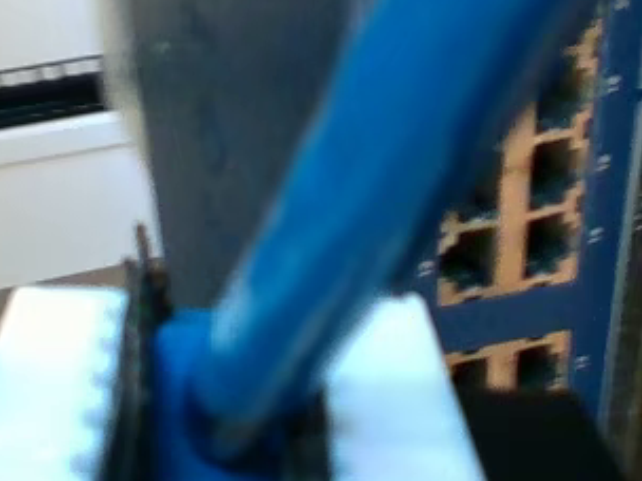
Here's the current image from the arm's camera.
- what is distance between the spot at 408,410 and the spot at 598,385
Use mm. Roughly is fine.
- 160mm
- what is distance between the spot at 615,323 and the spot at 575,275
Use mm. Roughly is fine.
- 13mm
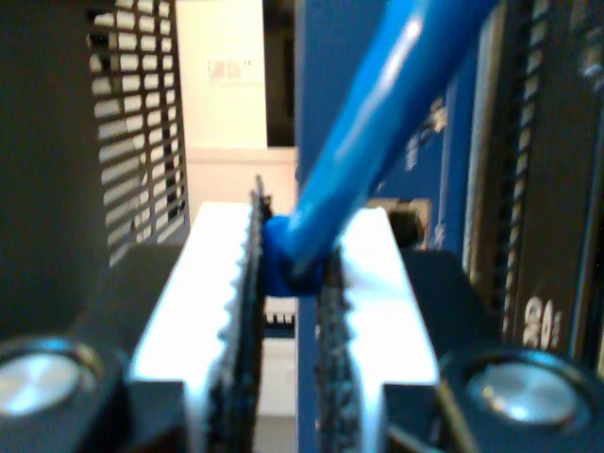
- what is distance between the spot at 89,124 and the spot at 58,176
Use mm. Roughly is fine.
- 51mm
- what is distance between the spot at 57,100 and the spot at 92,321
Use mm. Roughly is fine.
- 309mm
